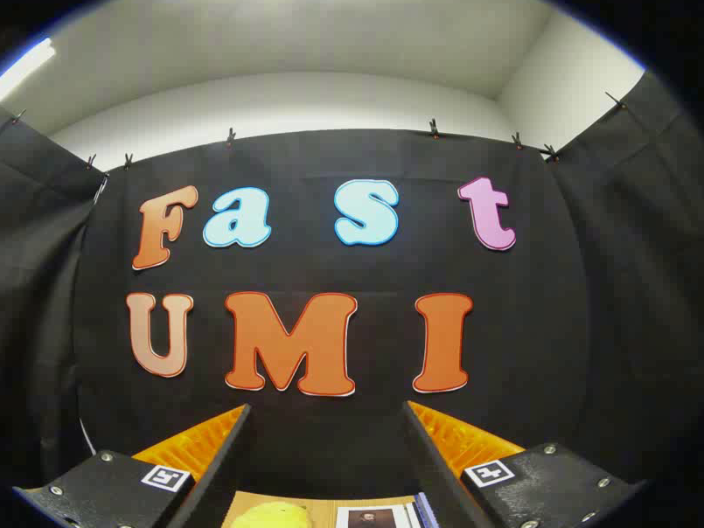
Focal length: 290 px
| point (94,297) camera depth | 850 mm. |
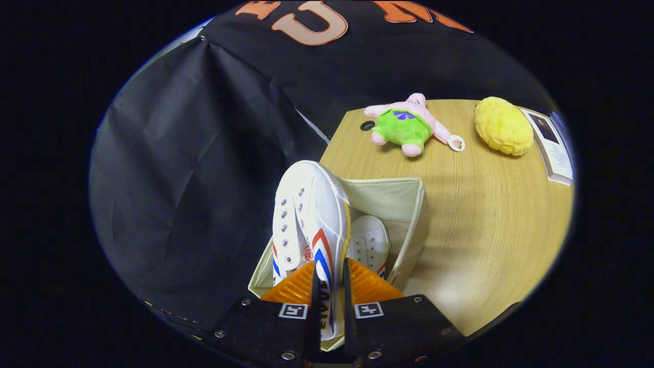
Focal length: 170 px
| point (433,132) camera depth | 364 mm. |
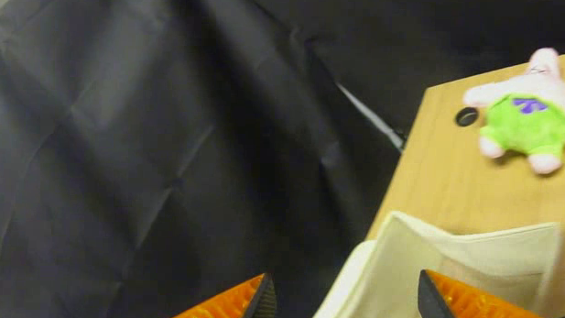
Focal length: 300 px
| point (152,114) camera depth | 811 mm. |
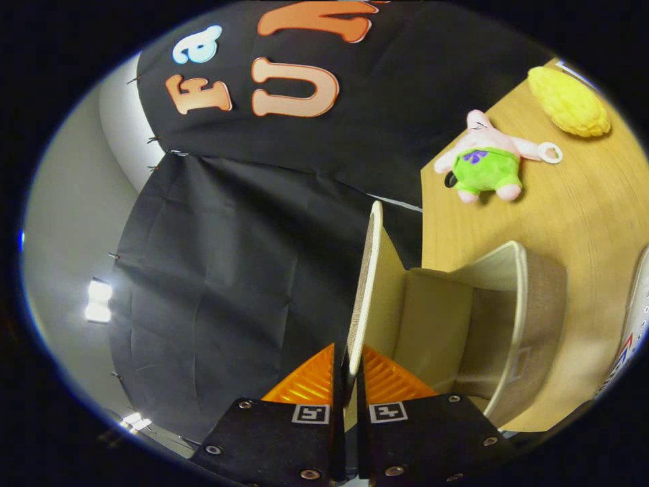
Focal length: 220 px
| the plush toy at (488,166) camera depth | 302 mm. |
